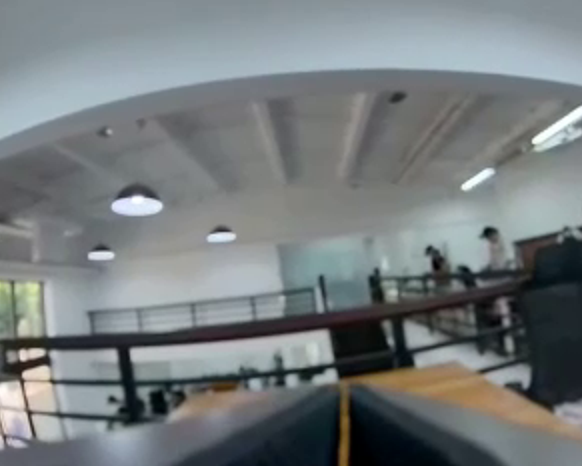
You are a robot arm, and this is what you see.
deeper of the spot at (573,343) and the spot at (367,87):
spot at (367,87)
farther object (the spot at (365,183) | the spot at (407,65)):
spot at (365,183)
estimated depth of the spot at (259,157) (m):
5.88
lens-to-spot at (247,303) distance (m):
5.84
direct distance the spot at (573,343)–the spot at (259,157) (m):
5.67
